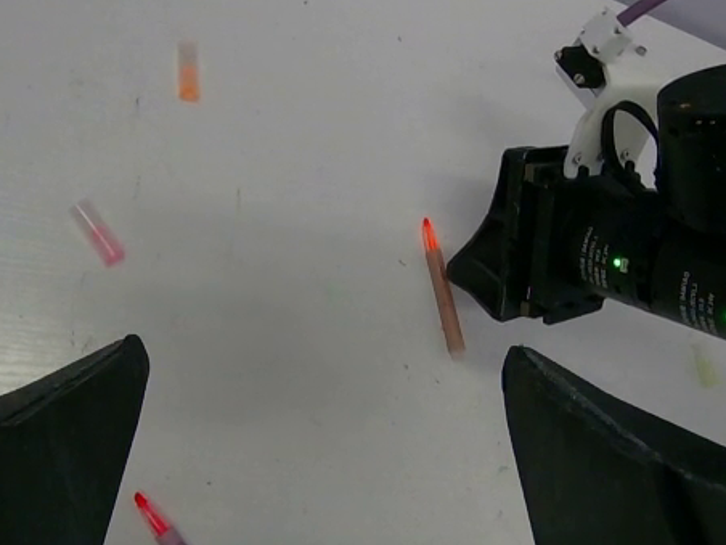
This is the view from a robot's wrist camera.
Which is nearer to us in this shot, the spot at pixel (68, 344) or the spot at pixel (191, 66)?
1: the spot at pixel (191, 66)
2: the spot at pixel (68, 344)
2
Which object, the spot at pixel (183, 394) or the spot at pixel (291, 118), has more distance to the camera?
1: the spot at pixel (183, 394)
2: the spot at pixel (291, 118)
2
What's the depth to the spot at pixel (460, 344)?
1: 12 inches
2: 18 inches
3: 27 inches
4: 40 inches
2
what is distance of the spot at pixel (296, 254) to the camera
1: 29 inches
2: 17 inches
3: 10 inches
2
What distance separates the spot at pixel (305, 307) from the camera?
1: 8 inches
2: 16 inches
2
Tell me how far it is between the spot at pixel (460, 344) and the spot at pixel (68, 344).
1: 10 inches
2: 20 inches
1
